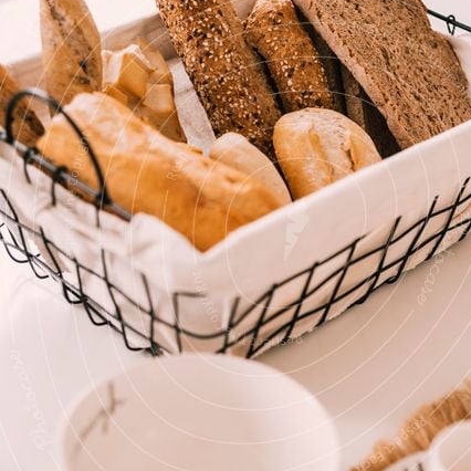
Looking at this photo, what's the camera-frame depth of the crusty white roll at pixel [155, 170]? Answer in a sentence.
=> In this image, the depth of the crusty white roll at pixel [155, 170] is roughly 77.3 cm.
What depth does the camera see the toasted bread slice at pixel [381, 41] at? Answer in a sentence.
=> From the lens, the toasted bread slice at pixel [381, 41] is about 96.3 cm away.
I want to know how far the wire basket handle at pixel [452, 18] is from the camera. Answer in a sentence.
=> The distance from the camera to the wire basket handle at pixel [452, 18] is 105.0 cm.
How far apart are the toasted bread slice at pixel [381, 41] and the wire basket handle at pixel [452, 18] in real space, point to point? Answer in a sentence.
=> As the crow flies, the toasted bread slice at pixel [381, 41] to the wire basket handle at pixel [452, 18] is 11.0 cm.
